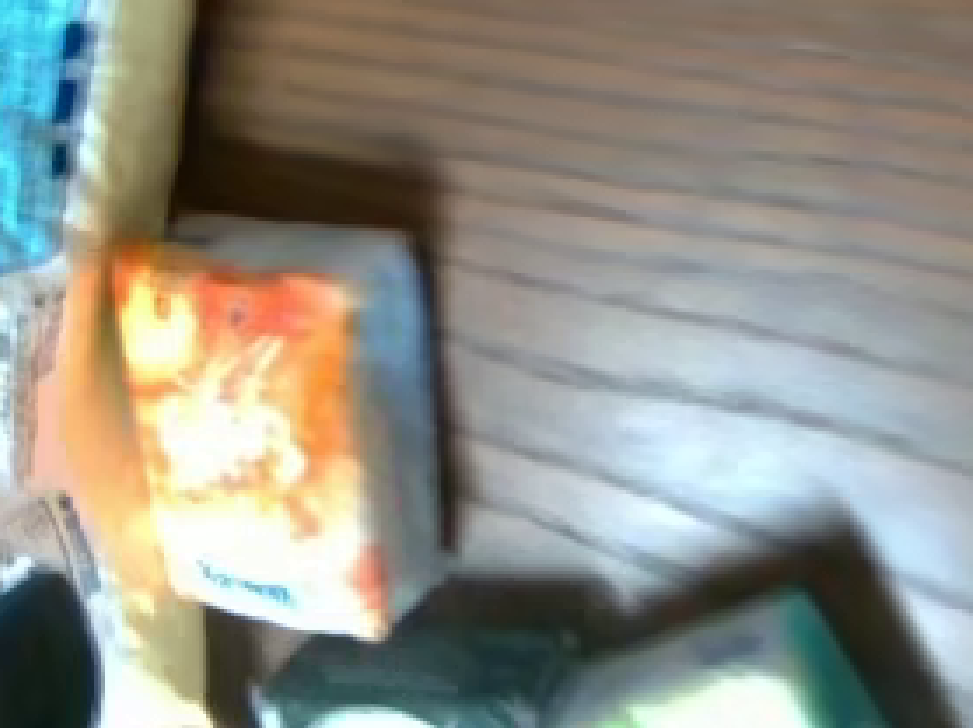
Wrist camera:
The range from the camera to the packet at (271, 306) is 194 millimeters.
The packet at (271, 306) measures 52 millimeters across.
